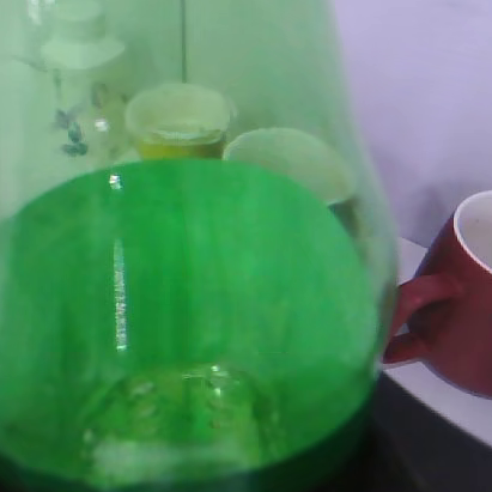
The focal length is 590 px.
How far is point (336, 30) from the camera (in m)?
0.387
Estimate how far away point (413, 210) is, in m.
0.427
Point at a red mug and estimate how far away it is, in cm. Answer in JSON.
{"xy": [481, 307], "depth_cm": 29.9}
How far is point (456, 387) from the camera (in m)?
0.350
